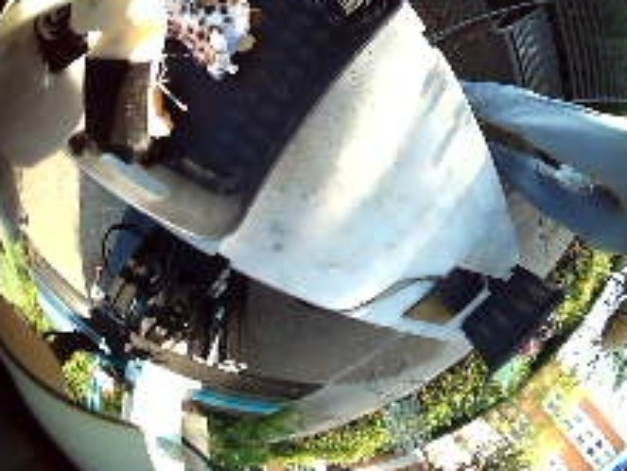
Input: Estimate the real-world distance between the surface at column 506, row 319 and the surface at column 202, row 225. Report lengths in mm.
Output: ~1146 millimeters
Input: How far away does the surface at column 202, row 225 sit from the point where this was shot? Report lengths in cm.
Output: ~24 centimeters
